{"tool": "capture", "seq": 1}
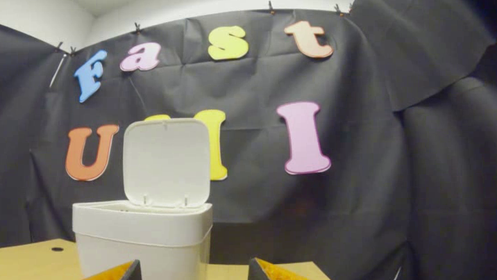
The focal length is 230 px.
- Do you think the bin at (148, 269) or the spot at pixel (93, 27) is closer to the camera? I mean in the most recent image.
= bin at (148, 269)
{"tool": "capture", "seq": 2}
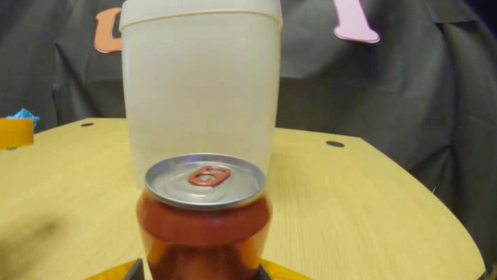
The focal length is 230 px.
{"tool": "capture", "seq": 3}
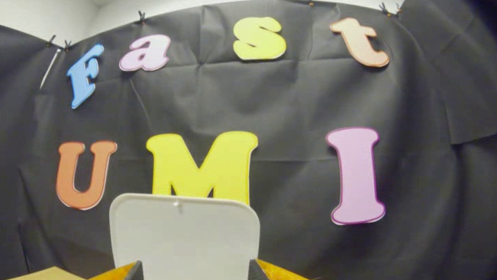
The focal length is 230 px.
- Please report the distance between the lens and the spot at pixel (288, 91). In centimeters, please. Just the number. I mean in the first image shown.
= 87.2
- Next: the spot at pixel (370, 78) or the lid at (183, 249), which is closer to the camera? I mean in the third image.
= lid at (183, 249)
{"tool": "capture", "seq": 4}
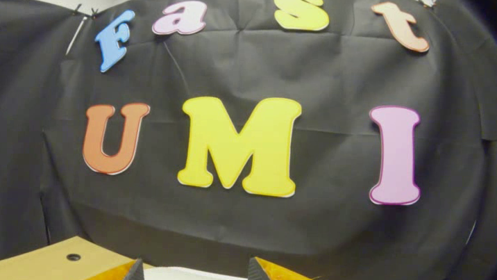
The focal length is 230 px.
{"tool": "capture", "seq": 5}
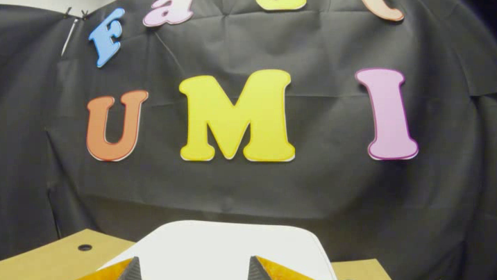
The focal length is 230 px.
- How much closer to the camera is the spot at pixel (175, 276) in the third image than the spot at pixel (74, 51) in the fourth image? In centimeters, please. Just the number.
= 62.1
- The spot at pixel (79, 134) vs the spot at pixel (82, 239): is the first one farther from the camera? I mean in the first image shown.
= yes
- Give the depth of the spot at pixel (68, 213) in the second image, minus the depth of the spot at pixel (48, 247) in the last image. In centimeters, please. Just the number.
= -27.3
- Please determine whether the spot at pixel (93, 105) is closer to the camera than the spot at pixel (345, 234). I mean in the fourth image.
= no
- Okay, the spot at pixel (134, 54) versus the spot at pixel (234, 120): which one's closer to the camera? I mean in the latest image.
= spot at pixel (234, 120)
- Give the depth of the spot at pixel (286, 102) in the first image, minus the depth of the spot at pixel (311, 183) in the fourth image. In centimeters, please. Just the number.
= 27.7
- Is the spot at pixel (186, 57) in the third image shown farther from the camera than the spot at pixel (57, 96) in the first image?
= no
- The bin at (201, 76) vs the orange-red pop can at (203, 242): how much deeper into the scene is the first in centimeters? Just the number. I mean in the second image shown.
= 16.4
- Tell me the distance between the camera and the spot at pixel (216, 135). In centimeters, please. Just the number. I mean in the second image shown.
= 26.0
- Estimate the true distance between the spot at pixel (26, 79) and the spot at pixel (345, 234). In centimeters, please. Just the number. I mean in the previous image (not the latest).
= 149.7
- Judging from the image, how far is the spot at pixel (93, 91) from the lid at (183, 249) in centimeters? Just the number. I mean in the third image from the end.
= 91.4
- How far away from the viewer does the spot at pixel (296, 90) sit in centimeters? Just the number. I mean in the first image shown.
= 86.4
